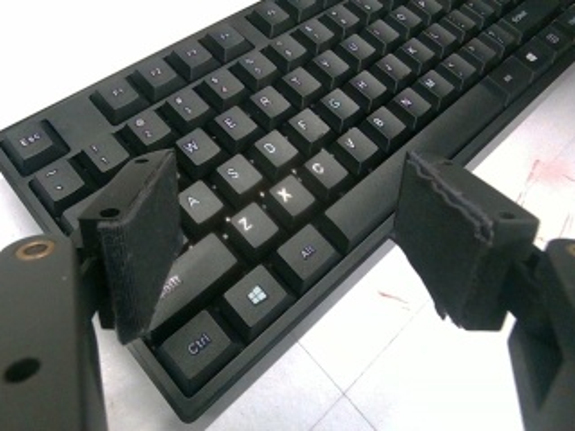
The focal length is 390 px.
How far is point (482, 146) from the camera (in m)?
0.174
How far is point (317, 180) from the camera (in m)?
0.150
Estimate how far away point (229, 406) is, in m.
0.128
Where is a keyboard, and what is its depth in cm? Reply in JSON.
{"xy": [291, 99], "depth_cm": 16.9}
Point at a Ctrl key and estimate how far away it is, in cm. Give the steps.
Position in the image: (200, 347)
Edge pixels: (172, 374), (220, 329)
Size in pixels = sqrt((220 - 172)^2 + (374 - 329)^2) = 66 px
Actual size: about 2.0 cm
Distance from the camera = focal length * actual size / size in pixels = 390 * 2.0 / 66 = 11.8 cm
